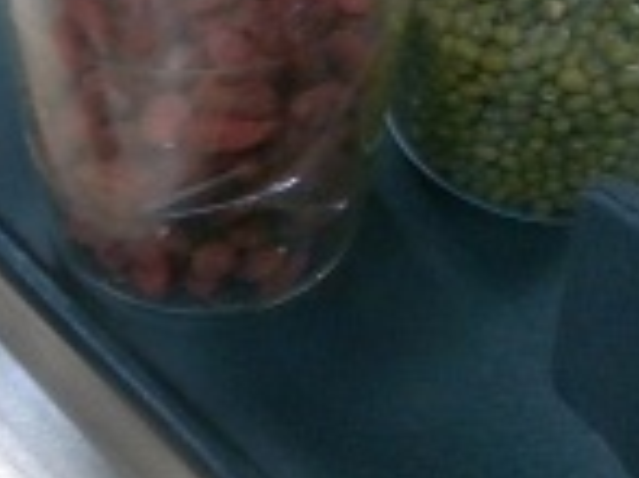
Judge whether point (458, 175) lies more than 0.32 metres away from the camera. no
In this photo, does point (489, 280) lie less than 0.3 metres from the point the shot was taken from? yes
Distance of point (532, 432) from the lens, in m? 0.172 metres
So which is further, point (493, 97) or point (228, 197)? point (493, 97)
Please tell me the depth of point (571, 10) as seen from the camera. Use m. 0.158 metres
